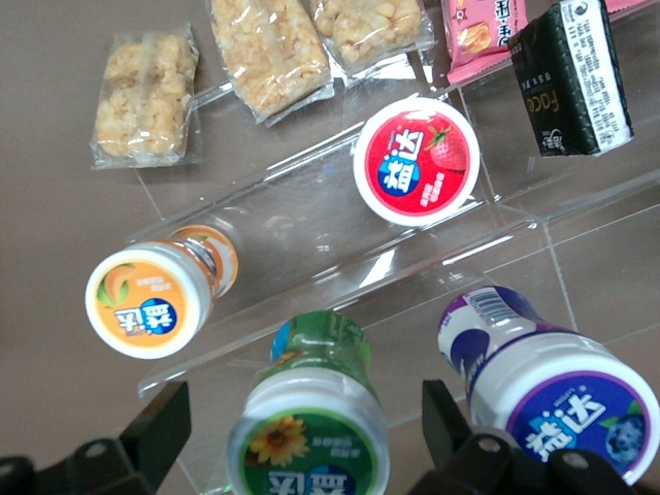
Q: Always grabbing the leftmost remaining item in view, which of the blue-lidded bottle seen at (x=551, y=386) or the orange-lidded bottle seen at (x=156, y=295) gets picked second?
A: the blue-lidded bottle
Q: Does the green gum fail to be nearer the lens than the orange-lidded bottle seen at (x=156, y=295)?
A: no
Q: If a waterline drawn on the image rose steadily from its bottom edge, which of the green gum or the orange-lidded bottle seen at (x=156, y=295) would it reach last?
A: the orange-lidded bottle
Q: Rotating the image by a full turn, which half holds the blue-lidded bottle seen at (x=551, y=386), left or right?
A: right
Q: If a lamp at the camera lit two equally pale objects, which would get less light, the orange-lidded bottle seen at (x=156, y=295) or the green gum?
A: the orange-lidded bottle
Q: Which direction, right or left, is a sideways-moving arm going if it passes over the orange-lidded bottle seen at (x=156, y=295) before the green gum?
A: right
